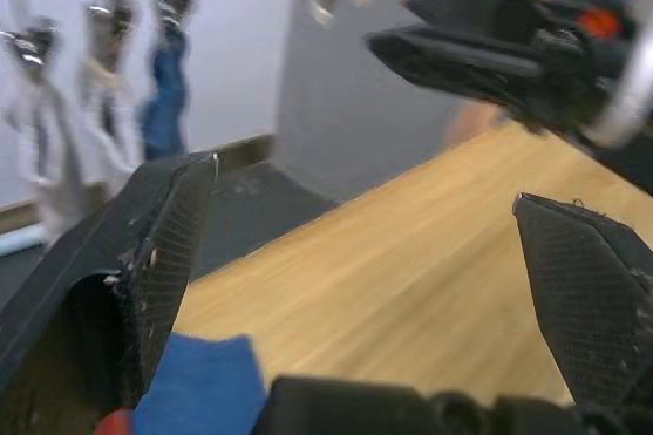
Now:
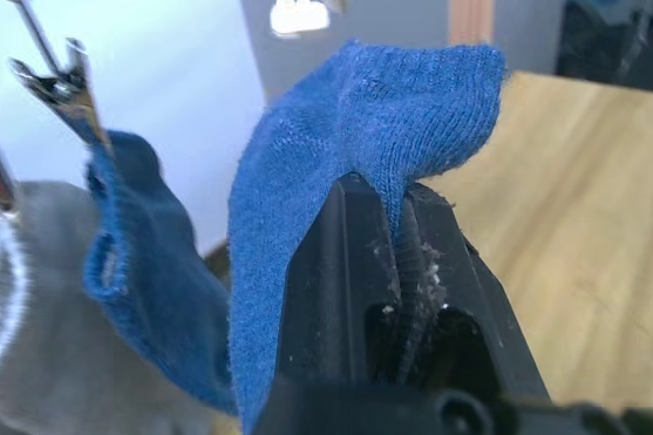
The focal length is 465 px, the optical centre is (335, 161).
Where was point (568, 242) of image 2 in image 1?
[498, 253]
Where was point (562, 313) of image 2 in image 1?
[476, 308]
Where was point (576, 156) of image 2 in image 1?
[528, 184]
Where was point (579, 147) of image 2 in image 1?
[533, 177]
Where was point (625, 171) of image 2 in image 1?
hidden
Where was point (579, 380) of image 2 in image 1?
[472, 361]
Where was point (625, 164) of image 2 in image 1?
hidden
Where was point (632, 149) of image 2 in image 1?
[574, 194]
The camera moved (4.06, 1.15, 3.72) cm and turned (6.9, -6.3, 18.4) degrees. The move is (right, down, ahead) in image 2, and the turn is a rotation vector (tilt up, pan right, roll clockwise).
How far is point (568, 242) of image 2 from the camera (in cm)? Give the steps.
Match in image 1: (498, 253)
Lens distortion: small
Without the rotation = (498, 253) rotated by (-6.9, 6.3, -18.4) degrees = (594, 248)
Parallax in x = 594 − 568 = 26 px
Pixels from centre = 594 − 335 = 259 px
Depth = (focal length × move right − pixels from centre × move ahead) ÷ parallax = (465 × 4.06 − 259 × 3.72) ÷ 26 = (1887.9 − 963.48) ÷ 26 = 924.42 ÷ 26 = 35.6 cm
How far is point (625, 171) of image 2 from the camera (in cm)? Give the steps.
Match in image 1: hidden, so can't triangulate
Estimated depth ≈ 40.5 cm
